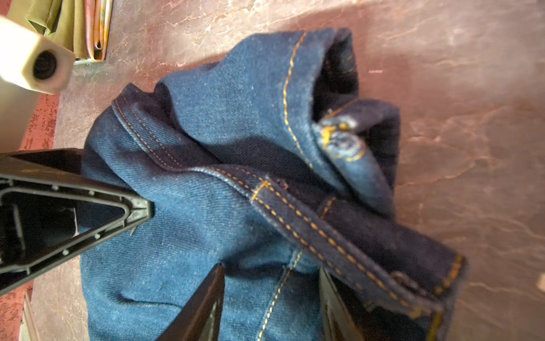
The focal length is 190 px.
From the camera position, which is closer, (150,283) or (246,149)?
(246,149)

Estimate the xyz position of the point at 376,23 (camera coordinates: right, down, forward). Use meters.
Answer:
(0.055, -0.068, 0.098)

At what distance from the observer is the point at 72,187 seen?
0.111m

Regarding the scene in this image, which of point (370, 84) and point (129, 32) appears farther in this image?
point (129, 32)

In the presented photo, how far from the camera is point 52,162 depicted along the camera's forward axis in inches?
5.48

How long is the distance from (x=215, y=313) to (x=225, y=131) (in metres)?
0.080

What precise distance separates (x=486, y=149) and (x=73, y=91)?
539 mm

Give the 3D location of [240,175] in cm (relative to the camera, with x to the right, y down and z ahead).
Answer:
(-1.3, 0.4, 9.1)

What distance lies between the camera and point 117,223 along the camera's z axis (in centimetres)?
12.1

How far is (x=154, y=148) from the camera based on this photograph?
11.9 cm

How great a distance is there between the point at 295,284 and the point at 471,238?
0.075 m

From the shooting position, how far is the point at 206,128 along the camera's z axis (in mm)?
114

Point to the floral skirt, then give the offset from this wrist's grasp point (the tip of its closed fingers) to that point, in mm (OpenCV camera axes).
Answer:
(100, 30), offset (-241, -232, 181)

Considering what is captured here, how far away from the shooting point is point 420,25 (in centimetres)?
8.9

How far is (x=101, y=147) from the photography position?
0.130 metres

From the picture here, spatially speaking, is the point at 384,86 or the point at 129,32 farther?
the point at 129,32

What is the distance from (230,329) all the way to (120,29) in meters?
0.351

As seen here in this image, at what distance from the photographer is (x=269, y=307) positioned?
91 mm
